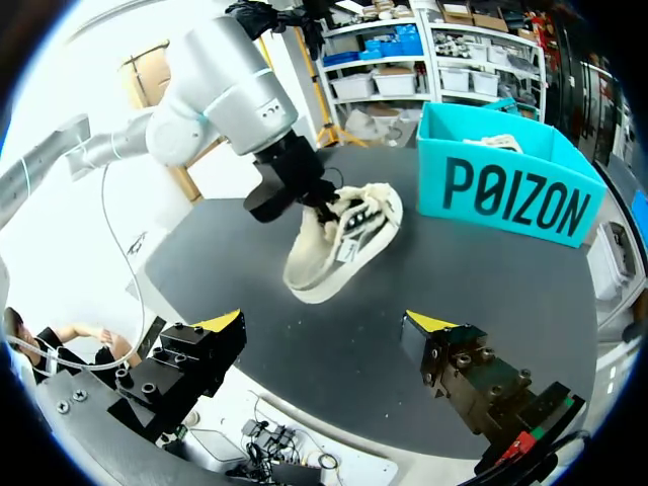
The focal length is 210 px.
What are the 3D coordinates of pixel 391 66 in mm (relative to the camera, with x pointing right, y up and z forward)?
(699, 1857, 1638)

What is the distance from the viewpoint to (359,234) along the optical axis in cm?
31.6

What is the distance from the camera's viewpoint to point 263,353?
27.6 cm

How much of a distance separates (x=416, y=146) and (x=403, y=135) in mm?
166

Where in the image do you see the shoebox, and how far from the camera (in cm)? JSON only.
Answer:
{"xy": [505, 198], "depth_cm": 25.6}

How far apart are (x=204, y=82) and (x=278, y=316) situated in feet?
1.085

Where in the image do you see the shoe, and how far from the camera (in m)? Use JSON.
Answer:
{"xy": [339, 253], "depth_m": 0.313}

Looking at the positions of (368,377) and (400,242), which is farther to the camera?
(400,242)

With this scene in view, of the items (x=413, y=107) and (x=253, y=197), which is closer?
(x=253, y=197)

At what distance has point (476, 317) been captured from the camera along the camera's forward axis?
0.225 m

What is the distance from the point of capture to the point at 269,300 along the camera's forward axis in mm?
342

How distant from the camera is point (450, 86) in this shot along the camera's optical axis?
4.498ft

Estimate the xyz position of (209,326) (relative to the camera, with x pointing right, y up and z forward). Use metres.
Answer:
(-0.054, -0.039, 0.082)

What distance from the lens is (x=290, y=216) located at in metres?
0.489

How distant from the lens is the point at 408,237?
354mm

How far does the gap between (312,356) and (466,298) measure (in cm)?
23.0

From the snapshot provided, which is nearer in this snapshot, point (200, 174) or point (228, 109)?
point (228, 109)

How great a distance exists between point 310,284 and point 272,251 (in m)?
0.148

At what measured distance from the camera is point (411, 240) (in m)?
0.348
